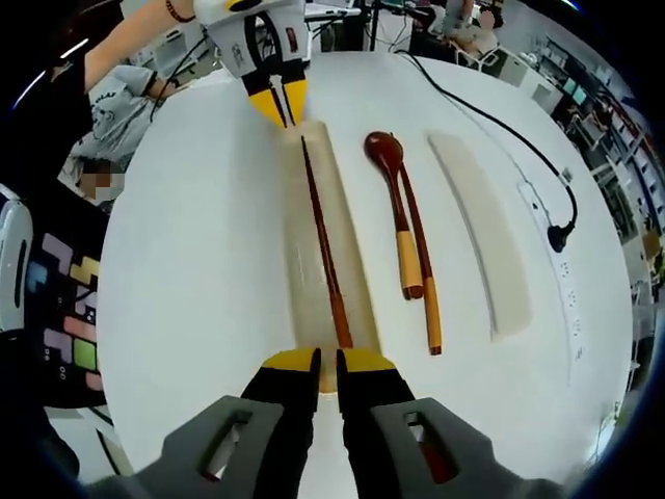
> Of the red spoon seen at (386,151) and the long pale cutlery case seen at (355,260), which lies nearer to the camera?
That would be the long pale cutlery case.
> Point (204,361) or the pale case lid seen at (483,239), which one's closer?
Looks like point (204,361).
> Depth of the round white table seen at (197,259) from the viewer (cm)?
Roughly 16.8 cm.
